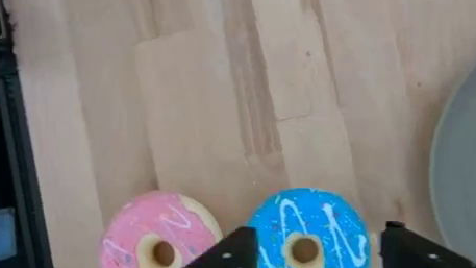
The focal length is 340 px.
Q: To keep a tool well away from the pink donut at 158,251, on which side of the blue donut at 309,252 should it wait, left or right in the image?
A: Right
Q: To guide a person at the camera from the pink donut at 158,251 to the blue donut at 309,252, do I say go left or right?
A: Right
